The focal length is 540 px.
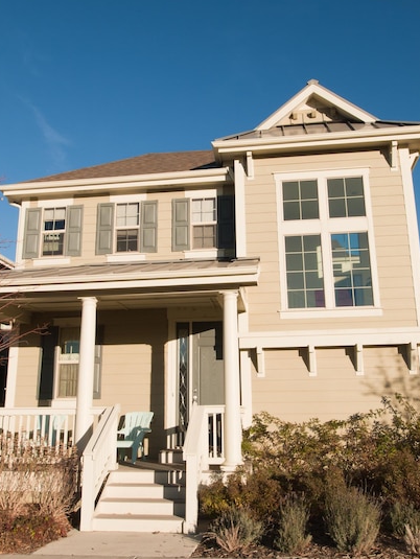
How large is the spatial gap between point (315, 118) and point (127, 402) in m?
6.71

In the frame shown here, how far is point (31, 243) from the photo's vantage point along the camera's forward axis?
37.6ft

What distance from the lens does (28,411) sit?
8.27 m

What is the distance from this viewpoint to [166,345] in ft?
34.4

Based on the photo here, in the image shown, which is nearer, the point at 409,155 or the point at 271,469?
the point at 271,469

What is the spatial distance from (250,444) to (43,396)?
14.2ft

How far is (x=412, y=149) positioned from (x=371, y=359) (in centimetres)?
408

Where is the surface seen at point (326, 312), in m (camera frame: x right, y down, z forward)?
(2.02, 0.58, 9.46)

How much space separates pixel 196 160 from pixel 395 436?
24.5 ft

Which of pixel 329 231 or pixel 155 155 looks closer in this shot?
pixel 329 231

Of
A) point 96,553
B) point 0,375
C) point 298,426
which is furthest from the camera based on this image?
point 0,375

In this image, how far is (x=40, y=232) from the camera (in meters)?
11.5

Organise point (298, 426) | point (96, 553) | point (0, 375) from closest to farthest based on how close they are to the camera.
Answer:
1. point (96, 553)
2. point (298, 426)
3. point (0, 375)

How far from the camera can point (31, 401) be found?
10688 millimetres

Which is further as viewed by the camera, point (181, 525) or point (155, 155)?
point (155, 155)

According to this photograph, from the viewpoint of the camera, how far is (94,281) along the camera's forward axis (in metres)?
8.49

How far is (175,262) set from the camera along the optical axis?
987 centimetres

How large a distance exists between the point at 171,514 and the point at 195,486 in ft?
2.04

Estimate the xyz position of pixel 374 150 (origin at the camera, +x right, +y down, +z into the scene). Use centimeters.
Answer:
(310, -242, 1016)

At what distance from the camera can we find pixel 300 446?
8864 millimetres

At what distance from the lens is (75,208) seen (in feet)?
38.0

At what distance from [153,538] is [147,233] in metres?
6.18

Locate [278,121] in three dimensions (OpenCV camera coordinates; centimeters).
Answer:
(137, -316, 1080)
